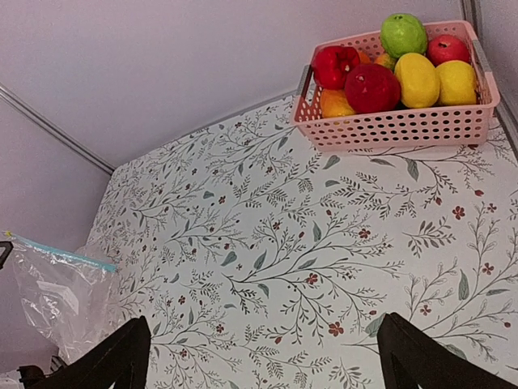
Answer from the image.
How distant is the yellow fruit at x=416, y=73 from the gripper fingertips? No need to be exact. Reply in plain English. Measured from the fingertips, the yellow fruit at x=416, y=73 is 34 cm away.
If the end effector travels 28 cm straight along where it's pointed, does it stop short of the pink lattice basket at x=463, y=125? Nope.
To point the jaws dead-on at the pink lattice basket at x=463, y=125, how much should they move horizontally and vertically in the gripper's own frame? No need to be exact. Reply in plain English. For a straight-on approach to the pink lattice basket at x=463, y=125, shift the end effector 25 cm to the right and 5 cm up.
